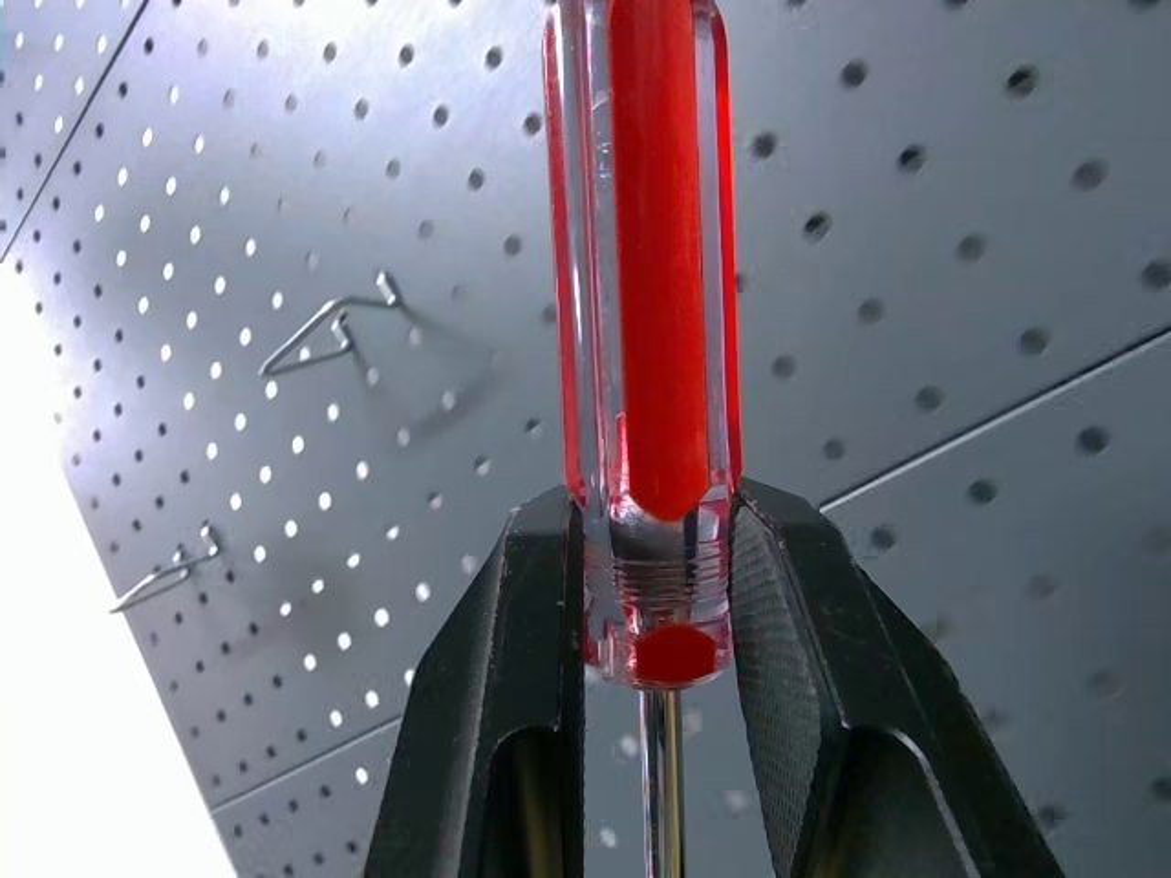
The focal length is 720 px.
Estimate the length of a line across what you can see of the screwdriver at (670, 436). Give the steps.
Physical size: about 2.3 cm
Edge pixels: (565, 441), (739, 433)
Size in pixels = sqrt((739 - 565)^2 + (441 - 433)^2) = 174 px
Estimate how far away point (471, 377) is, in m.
0.241
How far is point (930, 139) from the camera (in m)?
0.167
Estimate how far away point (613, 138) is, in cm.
8.3
